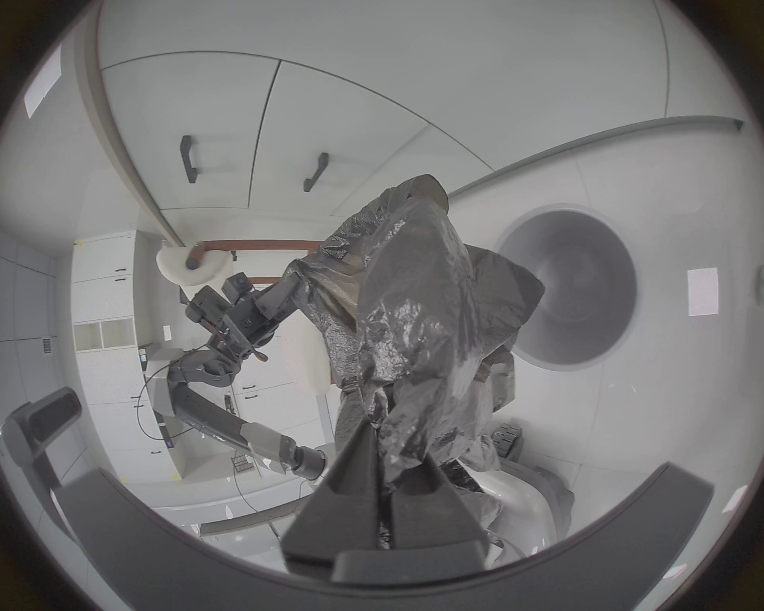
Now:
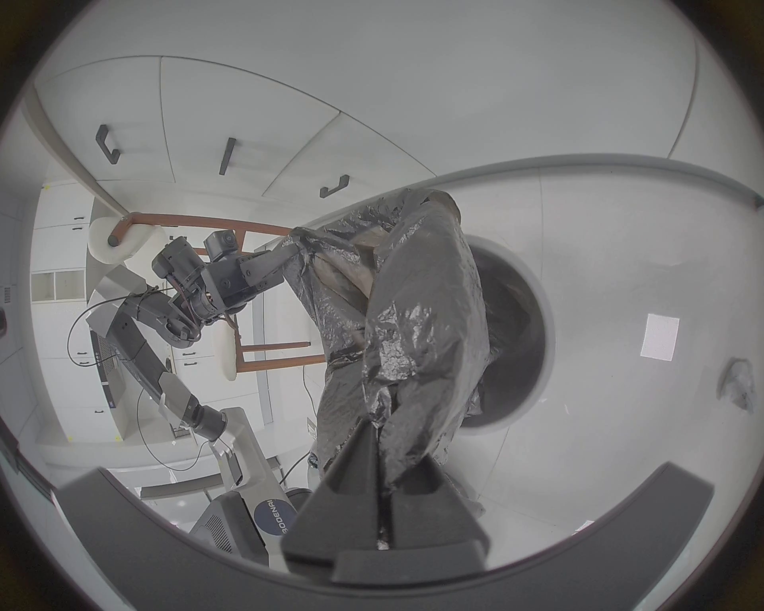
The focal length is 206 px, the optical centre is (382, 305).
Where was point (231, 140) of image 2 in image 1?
[324, 155]
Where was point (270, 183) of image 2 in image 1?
[344, 199]
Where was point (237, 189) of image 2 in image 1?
[309, 211]
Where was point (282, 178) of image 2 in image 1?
[357, 193]
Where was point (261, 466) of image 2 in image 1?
hidden
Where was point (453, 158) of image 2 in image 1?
[510, 154]
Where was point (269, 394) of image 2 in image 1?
[332, 419]
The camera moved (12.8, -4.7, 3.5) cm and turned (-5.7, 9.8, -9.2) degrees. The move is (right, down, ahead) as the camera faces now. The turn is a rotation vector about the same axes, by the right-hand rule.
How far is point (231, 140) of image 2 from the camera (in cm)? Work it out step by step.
In image 1: (324, 155)
Lens distortion: too large to triangulate
Depth ≈ 21.7 cm
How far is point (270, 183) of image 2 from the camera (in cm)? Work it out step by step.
In image 1: (344, 199)
Lens distortion: too large to triangulate
Depth ≈ 38.7 cm
